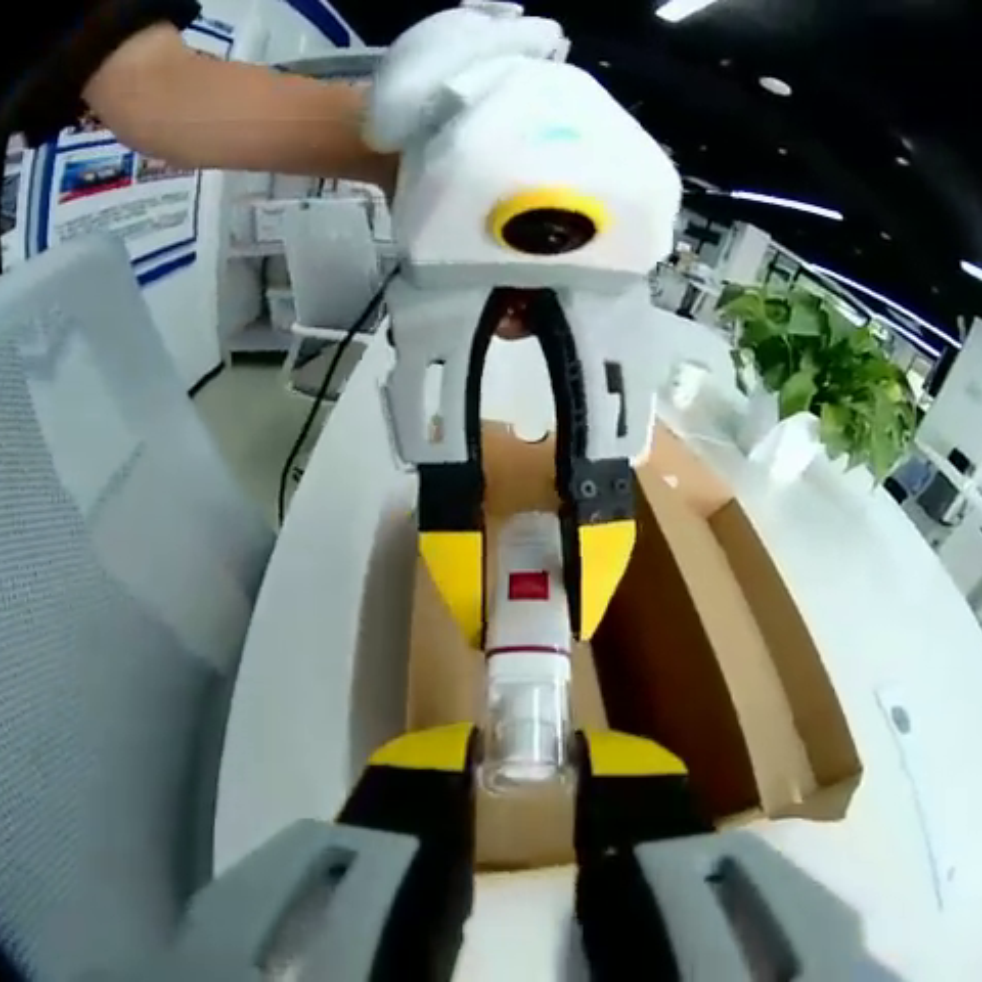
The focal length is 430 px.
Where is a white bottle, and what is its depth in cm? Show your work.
Pixel: (530, 639)
Edge pixels: (487, 651), (569, 651)
Size in pixels = 569 - 487 = 82 px
Real size ≈ 2.7 cm
Distance from the camera = focal length * real size / size in pixels = 430 * 2.7 / 82 = 14.2 cm
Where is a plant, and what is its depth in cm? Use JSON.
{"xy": [829, 369], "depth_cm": 46.7}
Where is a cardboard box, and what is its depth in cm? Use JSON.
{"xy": [702, 663], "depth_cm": 21.8}
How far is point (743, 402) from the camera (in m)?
0.861
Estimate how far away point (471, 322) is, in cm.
13.4
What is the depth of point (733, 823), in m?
0.145
